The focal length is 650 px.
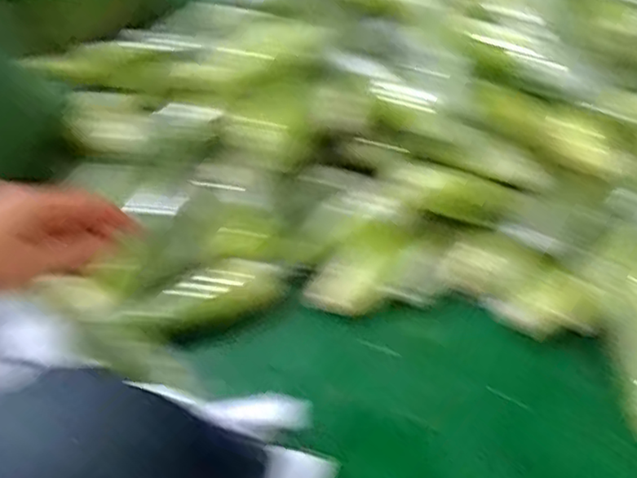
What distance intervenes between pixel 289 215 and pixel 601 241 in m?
0.421

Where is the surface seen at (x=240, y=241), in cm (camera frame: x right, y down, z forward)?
(-10.6, 0.4, 90.3)

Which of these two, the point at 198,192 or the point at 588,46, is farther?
the point at 588,46

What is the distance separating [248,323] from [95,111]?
17.12 inches

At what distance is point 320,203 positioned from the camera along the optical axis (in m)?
0.917

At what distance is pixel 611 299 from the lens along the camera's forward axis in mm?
833

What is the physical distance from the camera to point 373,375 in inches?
35.85

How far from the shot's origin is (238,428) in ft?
1.884

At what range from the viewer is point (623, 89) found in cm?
99.4

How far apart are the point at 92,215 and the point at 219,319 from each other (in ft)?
1.403

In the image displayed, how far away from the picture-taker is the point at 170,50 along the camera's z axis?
118.3cm

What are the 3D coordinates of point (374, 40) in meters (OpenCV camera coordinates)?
(0.084, -0.292, 0.969)

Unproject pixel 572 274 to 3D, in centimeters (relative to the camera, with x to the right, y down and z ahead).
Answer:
(34.1, 4.8, 85.8)

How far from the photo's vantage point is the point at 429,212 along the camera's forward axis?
0.929 metres

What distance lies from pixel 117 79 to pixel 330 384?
0.639 meters

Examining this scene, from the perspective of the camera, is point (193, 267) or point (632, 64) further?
point (632, 64)

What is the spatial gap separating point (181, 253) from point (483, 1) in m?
0.584

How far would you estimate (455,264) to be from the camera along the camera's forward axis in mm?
908

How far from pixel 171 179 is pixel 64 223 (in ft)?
1.613

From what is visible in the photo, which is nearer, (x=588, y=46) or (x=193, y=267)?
(x=193, y=267)

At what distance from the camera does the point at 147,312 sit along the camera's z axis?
0.847 meters
